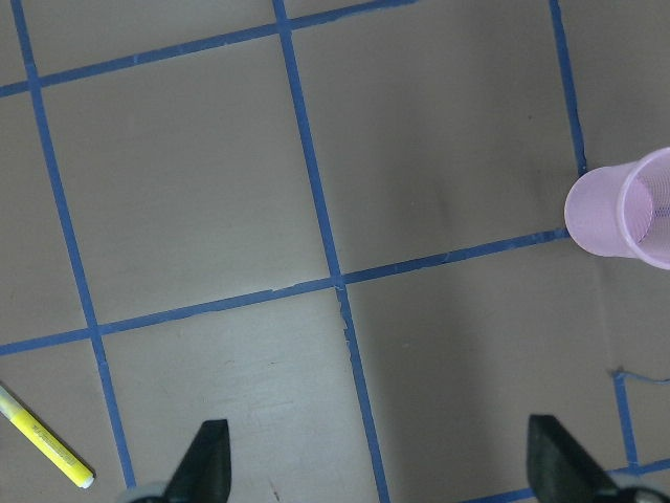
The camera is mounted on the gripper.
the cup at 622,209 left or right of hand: right
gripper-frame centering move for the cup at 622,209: right 7.6 inches; up 2.7 inches
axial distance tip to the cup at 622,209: 8.0 inches
